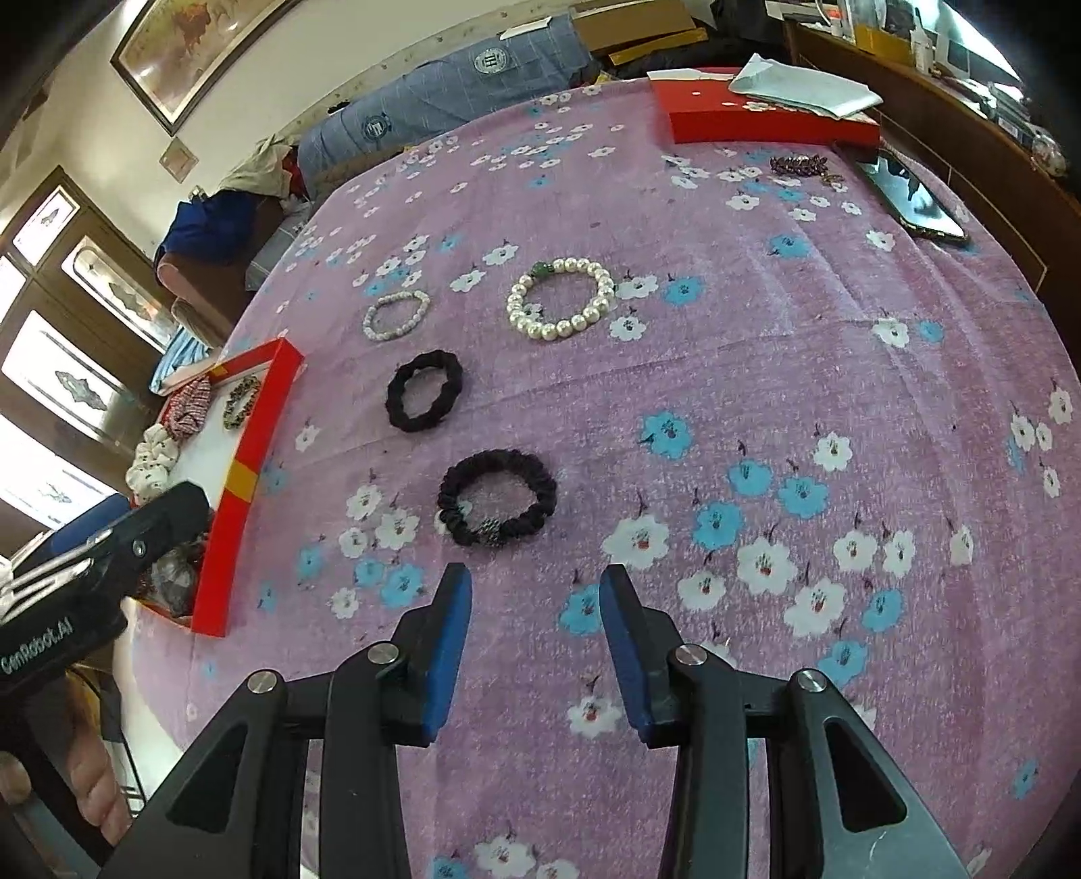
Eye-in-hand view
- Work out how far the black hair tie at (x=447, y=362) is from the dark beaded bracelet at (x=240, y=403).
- Close to 260 mm.
